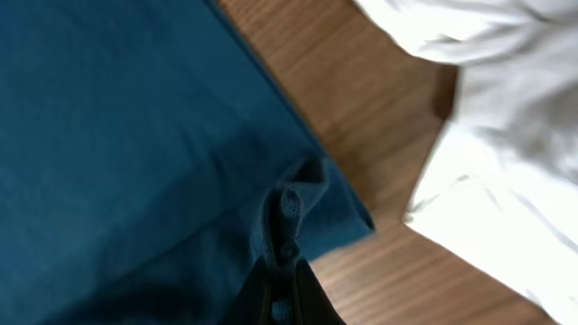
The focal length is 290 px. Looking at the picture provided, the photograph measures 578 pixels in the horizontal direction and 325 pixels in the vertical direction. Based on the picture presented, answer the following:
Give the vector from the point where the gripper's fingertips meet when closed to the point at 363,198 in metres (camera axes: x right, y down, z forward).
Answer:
(0.047, -0.013, 0.084)

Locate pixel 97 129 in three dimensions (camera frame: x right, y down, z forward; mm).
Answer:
(-131, -22, 202)

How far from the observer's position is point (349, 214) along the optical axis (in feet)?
0.598

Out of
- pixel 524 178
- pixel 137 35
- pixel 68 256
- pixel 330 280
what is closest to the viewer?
pixel 524 178

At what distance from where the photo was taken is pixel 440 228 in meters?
0.172

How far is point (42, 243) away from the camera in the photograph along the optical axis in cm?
24.5

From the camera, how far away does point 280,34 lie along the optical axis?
0.162 meters

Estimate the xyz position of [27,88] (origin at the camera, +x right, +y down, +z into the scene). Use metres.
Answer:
(-0.181, -0.051, 0.204)

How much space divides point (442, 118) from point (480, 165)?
0.033 metres

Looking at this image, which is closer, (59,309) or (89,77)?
(89,77)

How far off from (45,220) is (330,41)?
0.260 metres

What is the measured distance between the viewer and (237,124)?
7.15 inches

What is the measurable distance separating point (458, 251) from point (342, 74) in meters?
0.125

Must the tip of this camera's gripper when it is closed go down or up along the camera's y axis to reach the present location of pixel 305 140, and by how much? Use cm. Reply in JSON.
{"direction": "up", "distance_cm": 4.8}

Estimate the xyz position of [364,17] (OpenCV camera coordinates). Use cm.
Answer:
(4.1, -7.5, 15.1)

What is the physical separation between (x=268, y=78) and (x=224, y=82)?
0.090 feet

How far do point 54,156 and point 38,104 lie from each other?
3.9 centimetres

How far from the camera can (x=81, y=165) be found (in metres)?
0.213

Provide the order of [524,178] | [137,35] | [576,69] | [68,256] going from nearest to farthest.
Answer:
[576,69] < [524,178] < [137,35] < [68,256]

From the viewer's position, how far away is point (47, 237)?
0.796 feet

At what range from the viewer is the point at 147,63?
181 mm

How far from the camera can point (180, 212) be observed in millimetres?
209

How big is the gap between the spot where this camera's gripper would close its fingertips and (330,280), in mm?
119

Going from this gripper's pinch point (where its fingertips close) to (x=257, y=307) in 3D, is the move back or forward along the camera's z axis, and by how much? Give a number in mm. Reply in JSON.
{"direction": "back", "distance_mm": 34}

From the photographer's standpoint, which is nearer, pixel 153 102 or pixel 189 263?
pixel 153 102

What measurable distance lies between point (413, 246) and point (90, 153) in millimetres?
229
